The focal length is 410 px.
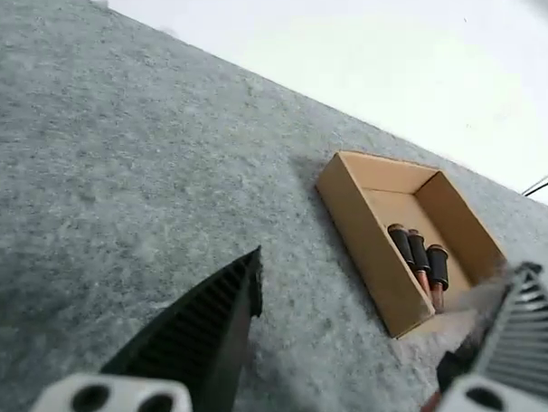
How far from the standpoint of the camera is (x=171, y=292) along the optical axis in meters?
0.228

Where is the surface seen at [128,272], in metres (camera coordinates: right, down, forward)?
(-0.079, 0.036, 0.224)

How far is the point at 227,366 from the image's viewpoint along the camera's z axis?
99 millimetres

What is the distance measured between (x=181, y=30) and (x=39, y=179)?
9.91 inches

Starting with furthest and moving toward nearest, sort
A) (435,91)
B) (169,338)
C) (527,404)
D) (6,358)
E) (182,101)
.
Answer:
1. (435,91)
2. (182,101)
3. (6,358)
4. (169,338)
5. (527,404)

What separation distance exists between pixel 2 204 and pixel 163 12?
0.894 ft

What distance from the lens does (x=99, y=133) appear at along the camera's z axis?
283 mm

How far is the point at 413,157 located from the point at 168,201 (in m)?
0.368

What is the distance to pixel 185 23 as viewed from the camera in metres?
0.416

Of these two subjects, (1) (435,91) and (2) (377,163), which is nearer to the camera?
(2) (377,163)

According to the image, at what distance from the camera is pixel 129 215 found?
24.9cm

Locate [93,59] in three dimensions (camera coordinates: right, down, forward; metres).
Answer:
(-0.147, -0.119, 0.334)

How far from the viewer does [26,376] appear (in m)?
0.170

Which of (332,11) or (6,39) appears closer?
(6,39)

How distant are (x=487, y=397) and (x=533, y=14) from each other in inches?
20.18

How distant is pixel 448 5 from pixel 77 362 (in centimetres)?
46.1

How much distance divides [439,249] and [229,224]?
7.92 inches

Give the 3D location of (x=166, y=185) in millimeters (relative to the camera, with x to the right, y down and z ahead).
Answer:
(-74, -14, 281)

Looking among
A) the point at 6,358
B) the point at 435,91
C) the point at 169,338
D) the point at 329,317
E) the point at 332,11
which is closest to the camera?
the point at 169,338

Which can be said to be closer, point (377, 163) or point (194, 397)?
point (194, 397)

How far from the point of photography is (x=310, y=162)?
0.396 metres

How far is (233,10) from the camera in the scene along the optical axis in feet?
1.350

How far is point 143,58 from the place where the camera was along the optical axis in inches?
14.61
